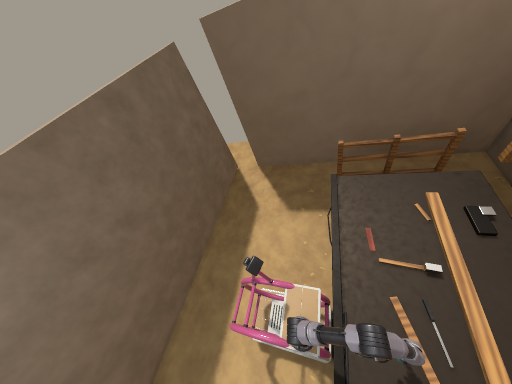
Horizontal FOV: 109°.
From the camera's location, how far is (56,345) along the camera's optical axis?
4.469 feet

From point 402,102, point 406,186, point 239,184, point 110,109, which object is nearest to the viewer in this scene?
point 110,109

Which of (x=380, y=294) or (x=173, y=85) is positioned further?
(x=173, y=85)

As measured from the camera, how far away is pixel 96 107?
5.284 feet

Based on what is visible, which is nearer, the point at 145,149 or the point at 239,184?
the point at 145,149

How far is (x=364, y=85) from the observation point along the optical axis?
2293 millimetres

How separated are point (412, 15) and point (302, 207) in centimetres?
239.1

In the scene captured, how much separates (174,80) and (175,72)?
0.119 meters

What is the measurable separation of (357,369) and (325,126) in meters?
2.757

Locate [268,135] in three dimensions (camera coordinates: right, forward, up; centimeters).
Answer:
(21.9, 320.8, 99.0)

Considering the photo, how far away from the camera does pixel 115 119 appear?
5.751 feet

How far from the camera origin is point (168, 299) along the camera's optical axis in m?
2.307

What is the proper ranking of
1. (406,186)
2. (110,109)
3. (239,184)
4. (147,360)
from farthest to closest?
1. (239,184)
2. (147,360)
3. (406,186)
4. (110,109)

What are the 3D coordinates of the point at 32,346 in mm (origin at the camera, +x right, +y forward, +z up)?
(-1530, 1253, -1057)

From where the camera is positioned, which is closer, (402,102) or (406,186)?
(406,186)

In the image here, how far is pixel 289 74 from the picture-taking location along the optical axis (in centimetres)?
238.3

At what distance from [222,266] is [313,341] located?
201.7cm

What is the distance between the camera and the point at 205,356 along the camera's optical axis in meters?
2.096

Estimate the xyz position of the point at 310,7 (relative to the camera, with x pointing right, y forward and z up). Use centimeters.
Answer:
(55.4, 186.2, 187.6)

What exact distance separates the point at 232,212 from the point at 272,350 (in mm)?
1987

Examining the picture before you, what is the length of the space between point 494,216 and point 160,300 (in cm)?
334.3

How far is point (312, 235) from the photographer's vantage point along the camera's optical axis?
8.525 feet

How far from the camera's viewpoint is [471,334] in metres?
1.128
